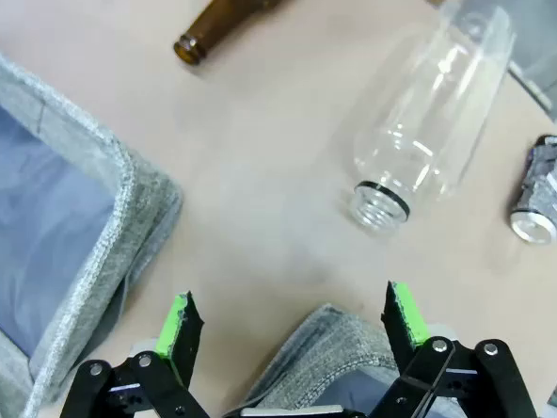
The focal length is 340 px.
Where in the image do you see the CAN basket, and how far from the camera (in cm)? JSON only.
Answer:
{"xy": [332, 345], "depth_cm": 17.9}

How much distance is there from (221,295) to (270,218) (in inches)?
2.59

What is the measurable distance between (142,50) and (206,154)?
0.112 metres

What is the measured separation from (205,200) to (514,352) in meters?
0.323

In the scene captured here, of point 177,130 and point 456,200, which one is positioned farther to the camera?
point 456,200

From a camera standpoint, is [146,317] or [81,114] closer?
[81,114]

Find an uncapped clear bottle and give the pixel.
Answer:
(431, 115)

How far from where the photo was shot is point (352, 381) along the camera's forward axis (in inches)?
9.22

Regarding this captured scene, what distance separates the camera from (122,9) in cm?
25.7

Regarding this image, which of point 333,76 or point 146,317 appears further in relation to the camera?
point 333,76

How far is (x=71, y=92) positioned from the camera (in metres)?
0.244

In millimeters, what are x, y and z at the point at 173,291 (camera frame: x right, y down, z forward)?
(-76, 59, 237)

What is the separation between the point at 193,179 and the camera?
0.248m

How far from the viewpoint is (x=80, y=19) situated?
0.251 metres

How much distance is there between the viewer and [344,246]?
25.6 centimetres

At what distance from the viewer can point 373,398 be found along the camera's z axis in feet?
0.771

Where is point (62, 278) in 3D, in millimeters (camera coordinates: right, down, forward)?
(-162, 51, 221)

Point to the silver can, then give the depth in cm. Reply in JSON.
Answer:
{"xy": [543, 191], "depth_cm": 24.5}

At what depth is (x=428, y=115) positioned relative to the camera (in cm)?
27.8

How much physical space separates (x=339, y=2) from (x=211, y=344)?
31.5cm
